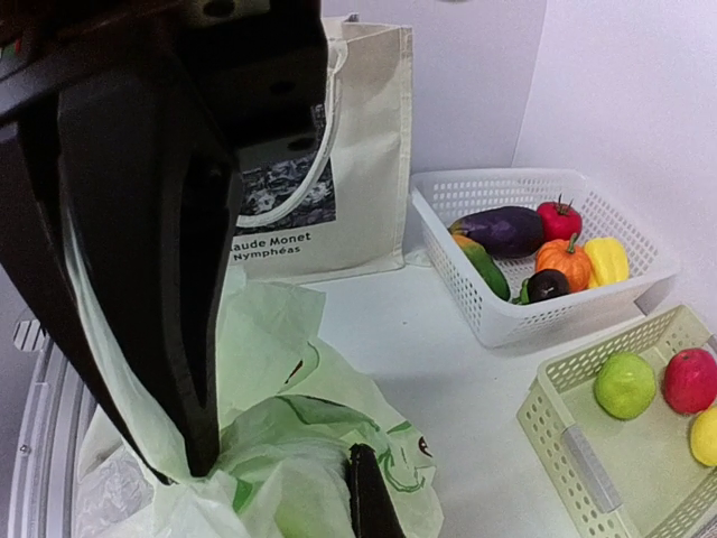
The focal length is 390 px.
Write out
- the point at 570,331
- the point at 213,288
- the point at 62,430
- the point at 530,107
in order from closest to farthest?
the point at 213,288, the point at 62,430, the point at 570,331, the point at 530,107

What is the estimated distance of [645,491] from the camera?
26.9cm

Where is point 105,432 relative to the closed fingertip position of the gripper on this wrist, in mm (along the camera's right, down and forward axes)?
(-223, 96, 189)

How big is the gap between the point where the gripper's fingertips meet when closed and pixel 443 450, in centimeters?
27.6

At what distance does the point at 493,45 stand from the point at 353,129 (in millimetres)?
421

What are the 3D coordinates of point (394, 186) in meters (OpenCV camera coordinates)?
(0.053, -0.099, 0.449)

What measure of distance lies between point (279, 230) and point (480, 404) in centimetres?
28.8

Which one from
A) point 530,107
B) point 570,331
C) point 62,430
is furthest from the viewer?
point 530,107

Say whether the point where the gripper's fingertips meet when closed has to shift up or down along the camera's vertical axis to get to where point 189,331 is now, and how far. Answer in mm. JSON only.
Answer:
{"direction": "up", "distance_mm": 38}

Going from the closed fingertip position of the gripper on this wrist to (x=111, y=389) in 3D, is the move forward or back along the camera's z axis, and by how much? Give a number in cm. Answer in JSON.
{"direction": "back", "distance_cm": 3.6}

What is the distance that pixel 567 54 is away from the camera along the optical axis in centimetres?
54.3

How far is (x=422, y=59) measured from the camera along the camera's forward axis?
59.2 cm

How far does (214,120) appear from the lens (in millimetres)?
79

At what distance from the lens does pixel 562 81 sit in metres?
0.576

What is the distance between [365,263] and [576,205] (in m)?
0.386

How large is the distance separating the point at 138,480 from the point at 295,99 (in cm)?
33.1

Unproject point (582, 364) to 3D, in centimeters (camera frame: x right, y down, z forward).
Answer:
(23.8, 9.7, 33.9)

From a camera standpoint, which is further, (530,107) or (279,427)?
(530,107)

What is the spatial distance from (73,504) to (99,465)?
0.050m

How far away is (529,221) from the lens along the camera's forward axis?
1.635 feet

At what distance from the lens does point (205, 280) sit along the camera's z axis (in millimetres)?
88

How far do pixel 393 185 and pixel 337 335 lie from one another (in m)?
0.187

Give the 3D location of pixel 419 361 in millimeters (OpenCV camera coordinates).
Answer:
(75, 99, 406)

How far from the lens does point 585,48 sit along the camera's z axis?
50.0 cm

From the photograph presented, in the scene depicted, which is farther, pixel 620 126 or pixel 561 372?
pixel 620 126

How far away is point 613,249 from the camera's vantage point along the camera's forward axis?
1.497ft
